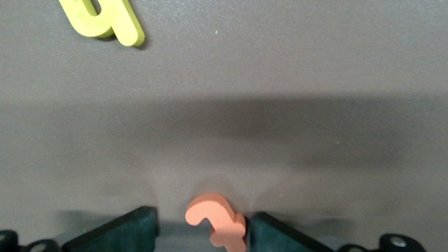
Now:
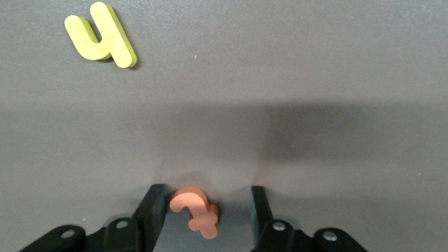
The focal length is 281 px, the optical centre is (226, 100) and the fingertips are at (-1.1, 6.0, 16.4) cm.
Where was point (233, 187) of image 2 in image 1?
[261, 193]
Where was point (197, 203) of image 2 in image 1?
[219, 214]
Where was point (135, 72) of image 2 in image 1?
[143, 53]
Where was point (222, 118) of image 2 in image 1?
[250, 108]
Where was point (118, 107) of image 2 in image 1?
[122, 95]
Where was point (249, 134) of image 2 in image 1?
[282, 128]
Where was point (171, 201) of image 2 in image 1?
[187, 212]
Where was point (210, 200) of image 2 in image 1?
[234, 209]
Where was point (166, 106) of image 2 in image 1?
[181, 94]
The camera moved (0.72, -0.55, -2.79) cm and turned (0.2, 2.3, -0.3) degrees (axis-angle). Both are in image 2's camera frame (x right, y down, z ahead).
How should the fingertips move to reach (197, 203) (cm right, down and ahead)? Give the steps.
In image 1: (219, 214)
Lens distortion: small
Corrected for the turn = (219, 214) rotated by (-0.2, -2.3, 0.3) degrees = (207, 215)
Parallax in y = 215 − 203 = 12 px
Pixels from centre = 215 − 100 = 115 px
Depth = (focal length × move down − pixels from centre × move ahead) ÷ parallax = (281 × (-0.55) − 115 × (-2.79)) ÷ 12 = (-154.55 − (-320.85)) ÷ 12 = 166.3 ÷ 12 = 13.9 cm
Right of the camera = (x − centre x) × depth ÷ focal length = (197 − 226) × 13.9 ÷ 281 = -1.4 cm
Down from the camera = (y − centre y) × depth ÷ focal length = (203 − 100) × 13.9 ÷ 281 = 5.1 cm
From the fingertips = (right, down, depth) − fingertips = (-1.4, 5.1, 13.9) − (-1.1, 6.0, 16.4) = (-0.3, -0.9, -2.5) cm
Would closing now pinch that exact spot? maybe
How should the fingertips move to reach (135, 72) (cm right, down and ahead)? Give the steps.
In image 1: (143, 53)
Lens distortion: small
Corrected for the turn = (143, 53) rotated by (-0.2, -2.3, 0.3) degrees = (131, 53)
Parallax in y = 53 − 72 = -19 px
Pixels from centre = 53 − 100 = -47 px
Depth = (focal length × move down − pixels from centre × move ahead) ÷ parallax = (281 × (-0.55) − (-47) × (-2.79)) ÷ (-19) = (-154.55 − 131.13) ÷ (-19) = -285.68 ÷ (-19) = 15.0 cm
Right of the camera = (x − centre x) × depth ÷ focal length = (135 − 226) × 15.0 ÷ 281 = -4.9 cm
Down from the camera = (y − centre y) × depth ÷ focal length = (72 − 100) × 15.0 ÷ 281 = -1.5 cm
From the fingertips = (right, down, depth) − fingertips = (-4.9, -1.5, 15.0) − (-1.1, 6.0, 16.4) = (-3.8, -7.5, -1.4) cm
Would closing now pinch that exact spot? no
